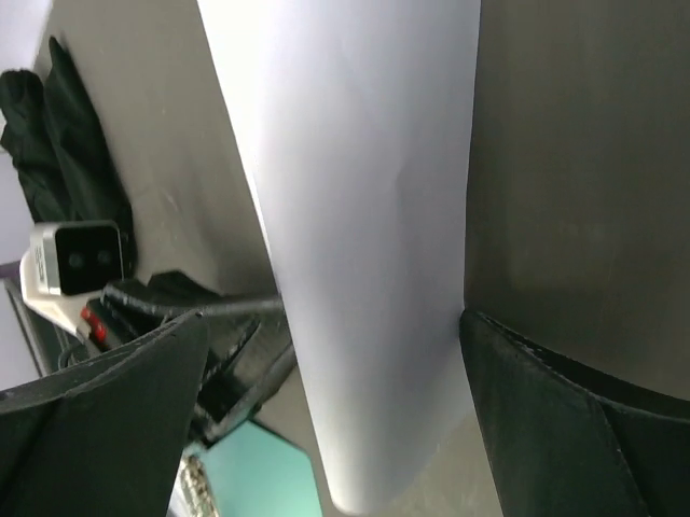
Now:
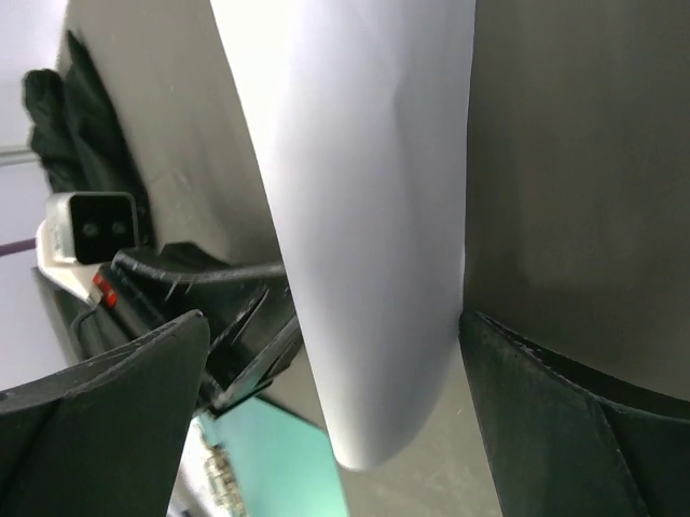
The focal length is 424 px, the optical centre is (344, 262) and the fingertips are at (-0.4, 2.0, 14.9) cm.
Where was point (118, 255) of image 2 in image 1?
[106, 289]
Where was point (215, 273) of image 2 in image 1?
[206, 306]
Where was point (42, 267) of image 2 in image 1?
[26, 299]
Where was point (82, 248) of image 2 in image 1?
[67, 279]
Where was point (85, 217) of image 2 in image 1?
[70, 248]
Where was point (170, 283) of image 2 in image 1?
[162, 317]
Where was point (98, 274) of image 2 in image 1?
[86, 308]
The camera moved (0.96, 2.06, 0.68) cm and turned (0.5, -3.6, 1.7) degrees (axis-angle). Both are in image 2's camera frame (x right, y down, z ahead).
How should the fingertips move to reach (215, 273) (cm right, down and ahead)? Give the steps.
Same point in image 1: (206, 306)
Lens distortion: small
Without the rotation = (206, 306) rotated by (-0.5, 3.6, -1.7) degrees = (236, 313)
Parallax in y = 313 - 273 = 40 px
Pixels from centre = 313 - 262 = 51 px
Depth = (focal length × move down - pixels from centre × move ahead) / parallax = (424 × 2.06 - 51 × 0.68) / 40 = (873.44 - 34.68) / 40 = 838.76 / 40 = 21.0 cm
Right of the camera = (x - centre x) × depth / focal length = (215 - 344) × 21.0 / 424 = -6.4 cm
Down from the camera = (y - centre y) × depth / focal length = (273 - 262) × 21.0 / 424 = 0.5 cm
From the fingertips = (right, down, depth) - fingertips = (-6.4, 0.5, 21.0) - (-0.4, 2.0, 14.9) = (-6.0, -1.5, 6.1) cm
Would the fingertips close on that exact spot? no
